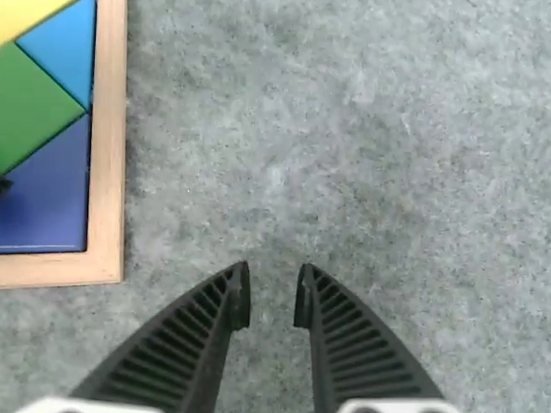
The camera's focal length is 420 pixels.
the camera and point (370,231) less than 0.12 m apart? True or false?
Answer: False.
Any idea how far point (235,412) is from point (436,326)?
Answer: Around 0.084 m.
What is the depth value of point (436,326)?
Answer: Around 0.168 m.
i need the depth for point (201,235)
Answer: Around 0.156 m.
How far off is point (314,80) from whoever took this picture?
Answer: Around 0.182 m.
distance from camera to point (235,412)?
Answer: Around 0.141 m.
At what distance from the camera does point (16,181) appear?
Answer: Around 0.139 m.
